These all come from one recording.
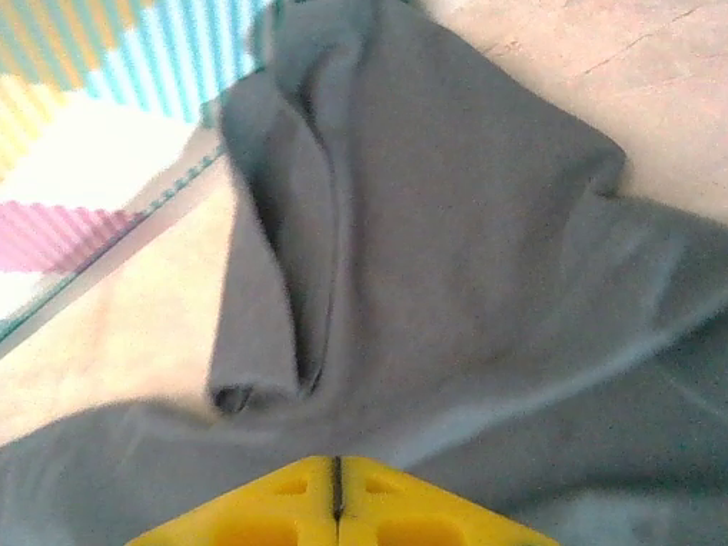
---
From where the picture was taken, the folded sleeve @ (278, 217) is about 26 centimetres away.
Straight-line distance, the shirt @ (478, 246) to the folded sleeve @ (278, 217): 10 centimetres.
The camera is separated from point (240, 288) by 26 centimetres.
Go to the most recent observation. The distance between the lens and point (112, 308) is 34 centimetres.
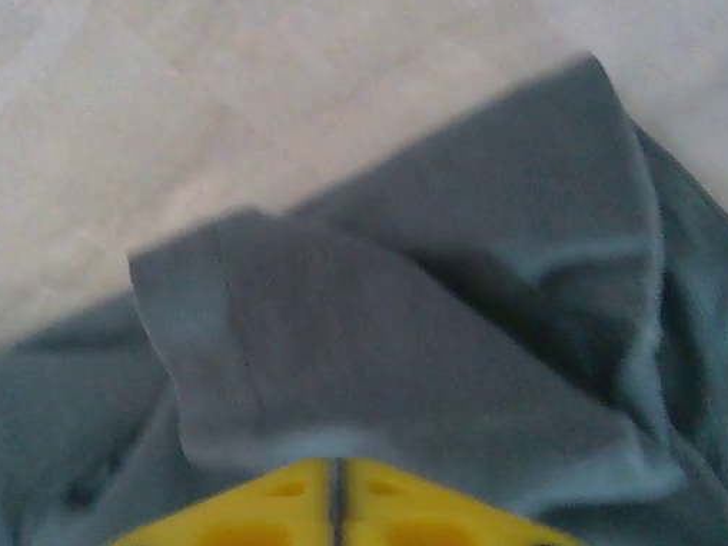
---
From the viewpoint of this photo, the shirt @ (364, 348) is 13 centimetres away.
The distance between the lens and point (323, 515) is 7 centimetres.
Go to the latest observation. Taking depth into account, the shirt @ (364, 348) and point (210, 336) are 4 centimetres apart.
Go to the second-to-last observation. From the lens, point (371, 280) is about 24 centimetres away.
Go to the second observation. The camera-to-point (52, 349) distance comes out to 18 centimetres.
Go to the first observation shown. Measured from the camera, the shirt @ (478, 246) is 21 centimetres away.
